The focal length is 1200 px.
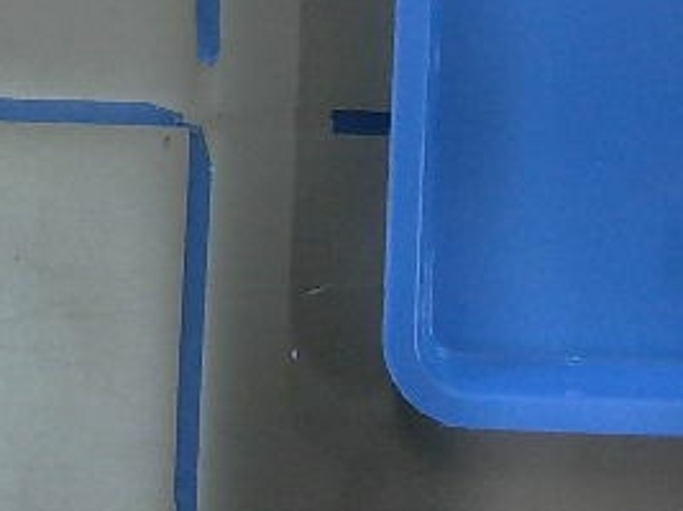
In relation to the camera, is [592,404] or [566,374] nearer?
[592,404]

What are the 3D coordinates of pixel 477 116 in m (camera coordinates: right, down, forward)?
(0.057, -0.060, 0.519)

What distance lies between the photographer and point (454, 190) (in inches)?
20.70

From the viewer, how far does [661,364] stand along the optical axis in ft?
1.79

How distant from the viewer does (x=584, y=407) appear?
1.624 ft

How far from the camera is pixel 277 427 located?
0.54 meters

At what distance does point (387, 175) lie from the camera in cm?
51.9

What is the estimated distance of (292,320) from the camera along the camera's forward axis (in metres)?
0.53

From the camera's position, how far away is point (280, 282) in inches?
20.68

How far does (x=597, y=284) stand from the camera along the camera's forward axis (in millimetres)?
538

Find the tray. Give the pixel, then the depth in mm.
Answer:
[566,19], 514 mm

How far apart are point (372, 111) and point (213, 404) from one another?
0.15 metres

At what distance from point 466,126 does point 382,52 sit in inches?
1.91

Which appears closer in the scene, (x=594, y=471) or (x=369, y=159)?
(x=369, y=159)

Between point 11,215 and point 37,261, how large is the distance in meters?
0.02

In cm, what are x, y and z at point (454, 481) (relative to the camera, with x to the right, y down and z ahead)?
(4.8, 9.9, 55.8)

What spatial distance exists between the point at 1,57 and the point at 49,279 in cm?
9.8

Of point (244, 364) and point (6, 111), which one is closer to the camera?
point (6, 111)
